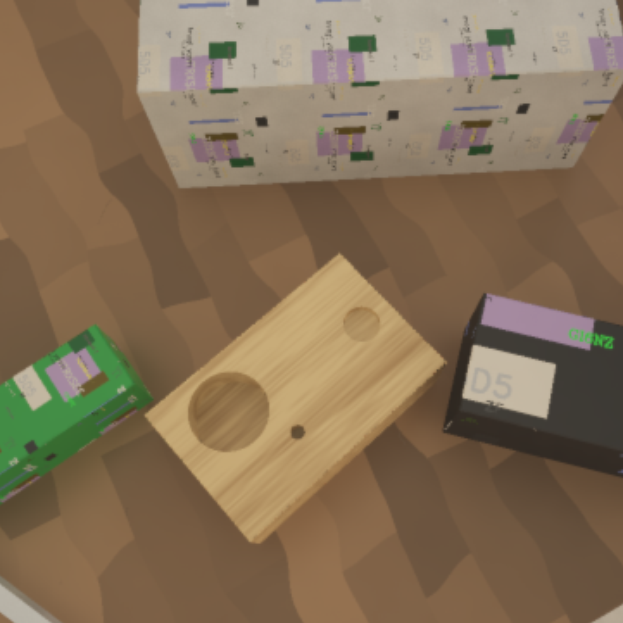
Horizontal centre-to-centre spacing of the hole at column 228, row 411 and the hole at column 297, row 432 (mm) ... 33
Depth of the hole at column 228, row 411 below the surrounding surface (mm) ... 21
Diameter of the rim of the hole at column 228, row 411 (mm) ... 38
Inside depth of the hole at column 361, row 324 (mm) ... 5
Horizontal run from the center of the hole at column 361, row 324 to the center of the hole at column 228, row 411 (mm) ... 75
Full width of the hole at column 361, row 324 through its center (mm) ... 18
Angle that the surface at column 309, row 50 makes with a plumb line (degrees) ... 90
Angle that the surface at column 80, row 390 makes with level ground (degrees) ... 0
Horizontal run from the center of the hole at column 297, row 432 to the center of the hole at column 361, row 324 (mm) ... 60
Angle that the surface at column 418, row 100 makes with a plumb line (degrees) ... 0
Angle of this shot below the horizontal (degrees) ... 71
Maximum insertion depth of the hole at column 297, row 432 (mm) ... 8
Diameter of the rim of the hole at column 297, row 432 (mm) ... 7
